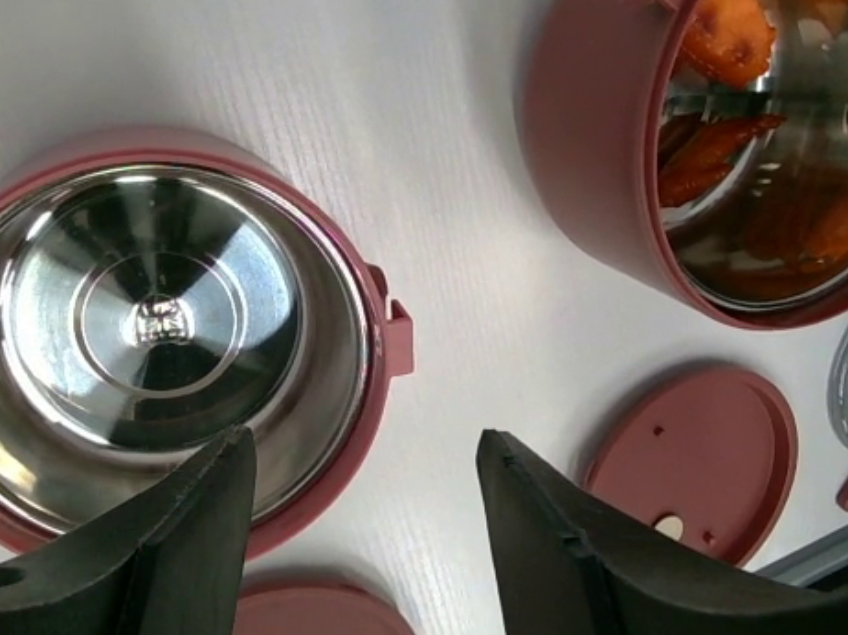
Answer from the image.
<question>How long is a straight line from the fingertips to the food at (731, 35), in millimeters?</question>
<answer>237 mm</answer>
